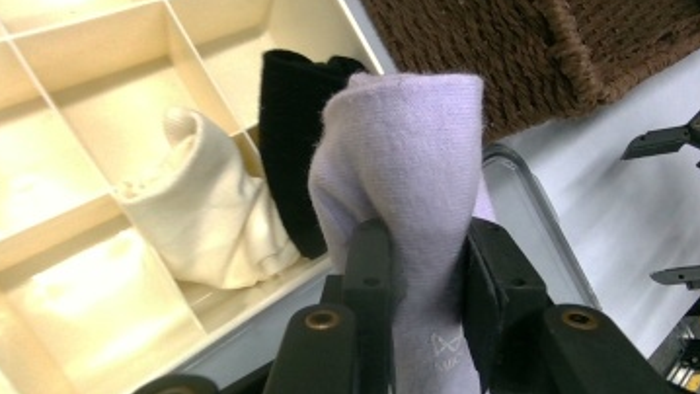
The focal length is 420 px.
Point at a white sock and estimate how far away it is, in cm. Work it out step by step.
Location: (199, 205)
Edges: (154, 246), (246, 174)
Size in pixels = √((246 - 154)² + (246 - 174)²) = 117 px
Actual size ≈ 4.4 cm
Depth = focal length × actual size / size in pixels = 420 × 4.4 / 117 = 15.8 cm
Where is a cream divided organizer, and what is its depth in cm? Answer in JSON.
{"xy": [90, 59], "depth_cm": 18.4}
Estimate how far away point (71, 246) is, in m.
0.188
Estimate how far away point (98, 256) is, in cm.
19.2
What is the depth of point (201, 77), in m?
0.186
